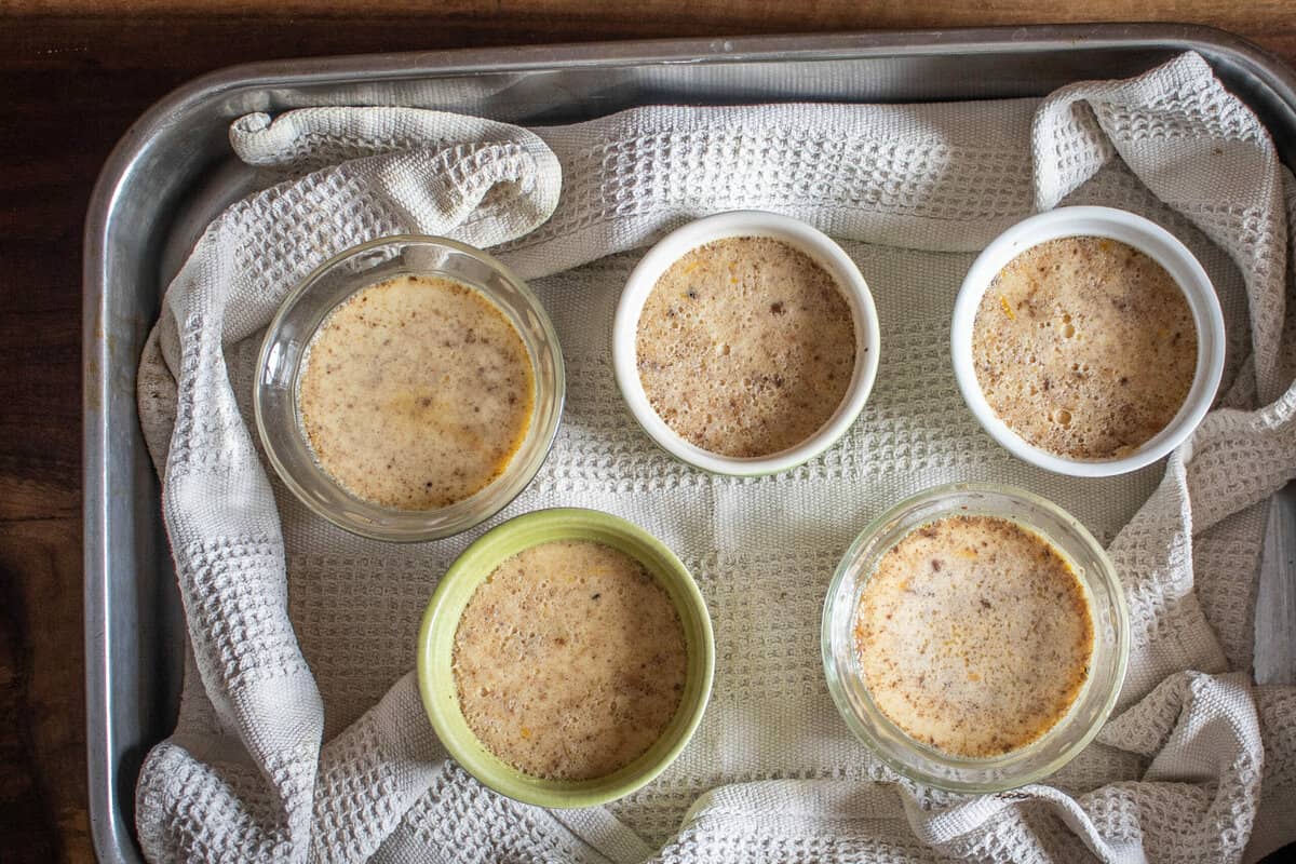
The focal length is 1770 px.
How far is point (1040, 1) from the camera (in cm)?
62.9
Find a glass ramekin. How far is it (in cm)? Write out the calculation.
Position in the image: (310, 320)
Opposite edges: (273, 466), (530, 292)
Size in the image = √((530 - 273)² + (466 - 292)²) = 310 px
True size ≈ 10.4 cm
Distance from the camera = focal length × true size / size in the image = 1770 × 10.4 / 310 = 59.4 cm
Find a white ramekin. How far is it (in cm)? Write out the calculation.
Position in the image: (1147, 246)
Opposite edges: (968, 274), (1217, 378)
Size in the image = √((1217 - 968)² + (378 - 274)²) = 270 px
True size ≈ 8.9 cm
Distance from the camera = focal length × true size / size in the image = 1770 × 8.9 / 270 = 58.3 cm
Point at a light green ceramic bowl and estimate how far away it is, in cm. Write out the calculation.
Position in the image: (460, 597)
Opposite edges: (434, 727), (691, 577)
Size in the image = √((691 - 434)² + (727 - 577)²) = 298 px
True size ≈ 9.8 cm
Distance from the camera = focal length × true size / size in the image = 1770 × 9.8 / 298 = 58.2 cm
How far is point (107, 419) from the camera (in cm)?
59.5
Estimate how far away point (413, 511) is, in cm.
59.5
